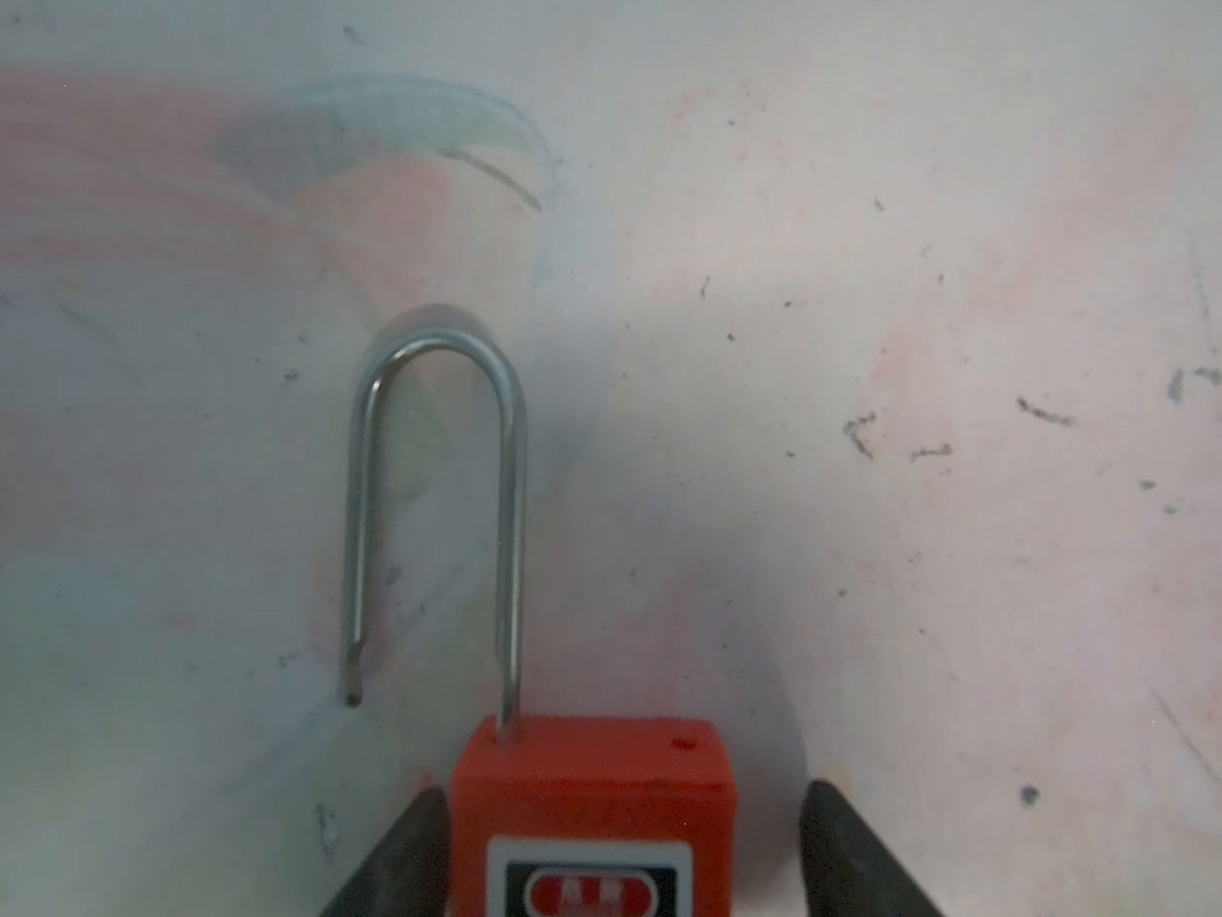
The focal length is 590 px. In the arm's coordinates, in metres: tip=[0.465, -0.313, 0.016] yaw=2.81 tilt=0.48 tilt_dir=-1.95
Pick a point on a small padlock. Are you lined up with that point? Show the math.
Small padlock: pixel (594, 807)
Spot straight below the gripper: (616, 813)
Error right in the picture: about -0.003 m
Error up in the picture: about 0.009 m
Picture right, in the arm's axes = (cos(yaw), sin(yaw)) = (cos(2.81), sin(2.81)) = (-0.946, 0.326)
Picture up, in the arm's axes = (-sin(yaw), cos(yaw)) = (-0.326, -0.946)
Move = error right * picture right + error up * picture up = -0.003 * (-0.946, 0.326) + 0.009 * (-0.326, -0.946) = (0.000, -0.009) m
Goal = tip + move = (0.465, -0.313) + (0.000, -0.009) = (0.465, -0.322) m
Length of the move = sqrt(0.000^2 + (-0.009)^2) = 0.009 m
Lined up (within 0.02 m)? 0.009 < 0.02, so yes
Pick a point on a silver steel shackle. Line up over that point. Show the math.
Silver steel shackle: pixel (431, 327)
Spot straight below the gripper: (616, 813)
Error right in the picture: about -0.030 m
Error up in the picture: about 0.073 m
Picture right, in the arm's axes = (cos(yaw), sin(yaw)) = (cos(2.81), sin(2.81)) = (-0.946, 0.326)
Picture up, in the arm's axes = (-sin(yaw), cos(yaw)) = (-0.326, -0.946)
Move = error right * picture right + error up * picture up = -0.030 * (-0.946, 0.326) + 0.073 * (-0.326, -0.946) = (0.005, -0.079) m
Goal = tip + move = (0.465, -0.313) + (0.005, -0.079) = (0.470, -0.392) m
Length of the move = sqrt(0.005^2 + (-0.079)^2) = 0.079 m
Lined up already (within 0.02 m)? 0.079 >= 0.02, so no
